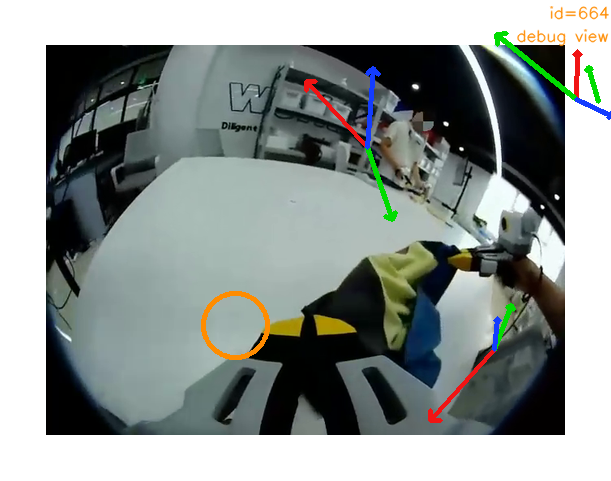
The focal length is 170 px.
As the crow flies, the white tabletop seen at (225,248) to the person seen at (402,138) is 163.6 cm.
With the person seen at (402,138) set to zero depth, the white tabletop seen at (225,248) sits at -92.6 cm.
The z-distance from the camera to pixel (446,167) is 351.4 cm.
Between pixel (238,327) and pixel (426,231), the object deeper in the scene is pixel (426,231).
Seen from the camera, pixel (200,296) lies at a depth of 17.7 cm.
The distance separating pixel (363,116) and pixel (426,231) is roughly 296.9 cm.
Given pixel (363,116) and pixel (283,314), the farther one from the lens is pixel (363,116).
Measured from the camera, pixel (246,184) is 51.2 cm away.
